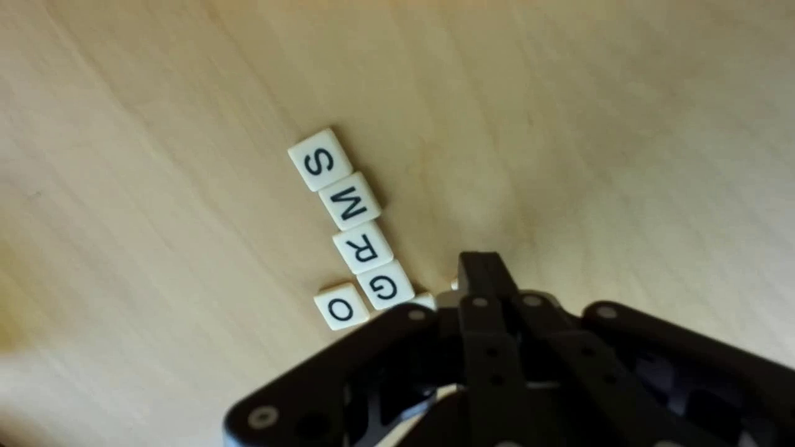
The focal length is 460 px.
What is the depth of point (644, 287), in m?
0.17
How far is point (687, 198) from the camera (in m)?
0.15
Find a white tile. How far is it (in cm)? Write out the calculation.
Pixel: (318, 156)
Opposite edges: (308, 137), (332, 183)
Size in pixels = √((332 - 308)² + (183 - 137)²) = 52 px
Physical size ≈ 1.8 cm
Distance = focal length × physical size / size in pixels = 460 × 1.8 / 52 = 15.9 cm
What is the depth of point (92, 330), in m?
0.23
